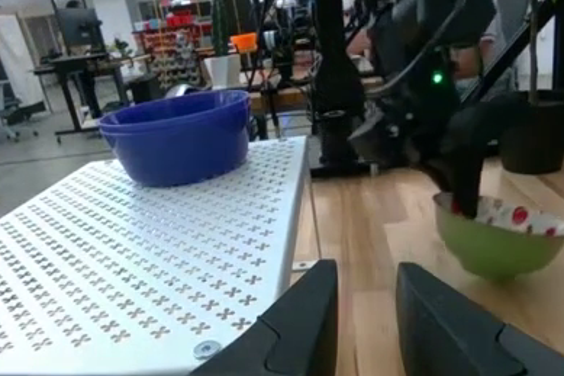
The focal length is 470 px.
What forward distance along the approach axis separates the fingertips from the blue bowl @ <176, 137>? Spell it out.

Twenty-seven centimetres.

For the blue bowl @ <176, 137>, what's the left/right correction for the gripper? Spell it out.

Left: thirteen centimetres.

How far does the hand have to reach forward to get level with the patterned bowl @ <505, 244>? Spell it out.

Twenty-four centimetres.

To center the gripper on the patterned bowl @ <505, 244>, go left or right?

Right.

